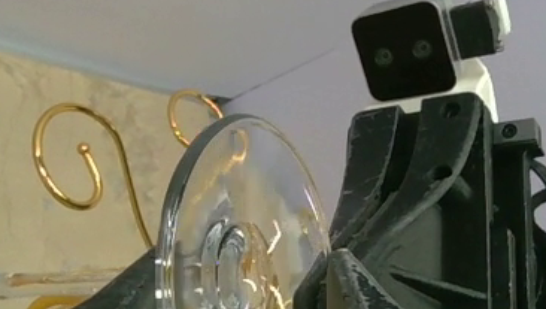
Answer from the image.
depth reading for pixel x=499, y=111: 85.3 cm
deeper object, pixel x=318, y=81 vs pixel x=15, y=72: pixel x=318, y=81
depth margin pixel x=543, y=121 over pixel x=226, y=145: 67.6 cm
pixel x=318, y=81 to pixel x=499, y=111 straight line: 29.2 cm
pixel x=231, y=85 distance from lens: 103.6 cm
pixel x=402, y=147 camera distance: 24.6 cm
